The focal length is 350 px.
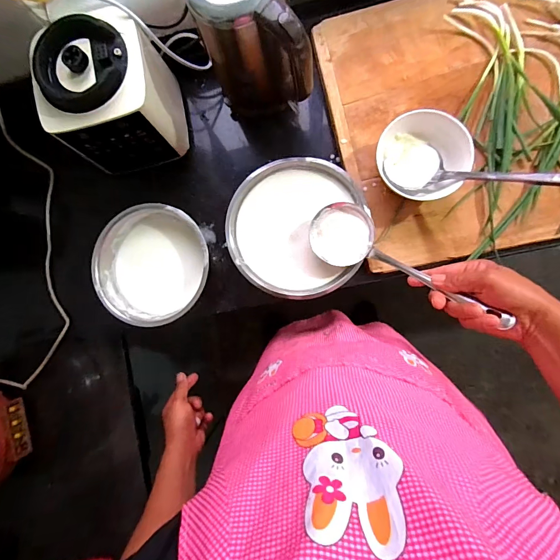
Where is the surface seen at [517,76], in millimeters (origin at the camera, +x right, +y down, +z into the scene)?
(384, -333, 577)

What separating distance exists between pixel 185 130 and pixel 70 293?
17.12 inches

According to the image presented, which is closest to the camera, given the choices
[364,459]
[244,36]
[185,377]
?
[364,459]

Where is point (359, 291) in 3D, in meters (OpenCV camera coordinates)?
(0.310, 0.041, 1.429)

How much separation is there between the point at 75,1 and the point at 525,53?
0.755m

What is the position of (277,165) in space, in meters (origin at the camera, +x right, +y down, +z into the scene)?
(-0.007, -0.206, 0.617)

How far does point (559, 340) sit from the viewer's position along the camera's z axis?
1.334ft

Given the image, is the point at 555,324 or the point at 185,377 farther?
the point at 185,377

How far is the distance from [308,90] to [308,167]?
12.5cm

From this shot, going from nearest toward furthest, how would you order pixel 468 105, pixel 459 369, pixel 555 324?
1. pixel 555 324
2. pixel 468 105
3. pixel 459 369

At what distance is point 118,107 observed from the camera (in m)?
0.504

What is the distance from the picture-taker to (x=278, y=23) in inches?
16.25

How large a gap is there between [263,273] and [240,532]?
1.424ft

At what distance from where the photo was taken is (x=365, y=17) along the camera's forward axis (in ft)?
2.017

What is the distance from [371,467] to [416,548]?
0.052 meters

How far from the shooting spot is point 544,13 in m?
0.599

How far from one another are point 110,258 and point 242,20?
17.53 inches

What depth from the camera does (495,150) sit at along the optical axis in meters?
0.582

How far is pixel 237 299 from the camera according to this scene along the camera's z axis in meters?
0.700

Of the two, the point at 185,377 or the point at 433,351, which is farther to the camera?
the point at 433,351

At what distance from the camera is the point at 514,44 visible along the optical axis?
22.95 inches

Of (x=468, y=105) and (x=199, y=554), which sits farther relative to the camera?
(x=468, y=105)

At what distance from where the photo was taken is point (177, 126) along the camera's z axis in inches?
24.32
